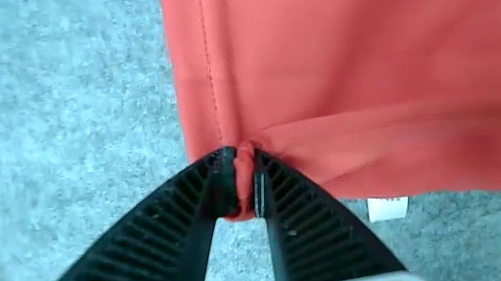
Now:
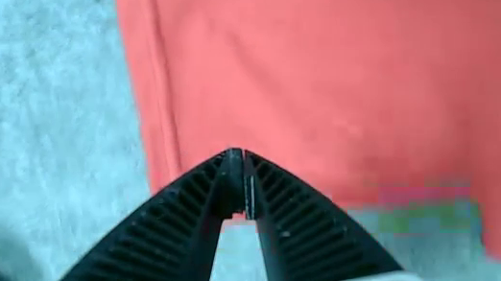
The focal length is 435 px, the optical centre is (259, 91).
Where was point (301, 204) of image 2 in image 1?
on the gripper
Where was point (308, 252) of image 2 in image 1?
on the gripper
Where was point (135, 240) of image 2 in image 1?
on the gripper
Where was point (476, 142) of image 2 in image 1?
out of view
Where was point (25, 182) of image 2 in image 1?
out of view
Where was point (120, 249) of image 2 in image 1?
on the gripper
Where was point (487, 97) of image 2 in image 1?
out of view
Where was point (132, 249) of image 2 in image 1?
on the gripper
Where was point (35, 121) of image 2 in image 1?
out of view
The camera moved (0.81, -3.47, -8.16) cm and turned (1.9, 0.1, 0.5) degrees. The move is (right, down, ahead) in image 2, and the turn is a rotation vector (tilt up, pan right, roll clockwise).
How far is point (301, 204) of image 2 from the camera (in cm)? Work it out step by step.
In image 1: it moves with the camera, so can't triangulate
Depth by eye ≈ 10.5 cm
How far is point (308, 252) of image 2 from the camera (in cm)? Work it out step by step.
In image 1: it moves with the camera, so can't triangulate
Depth by eye ≈ 8.9 cm
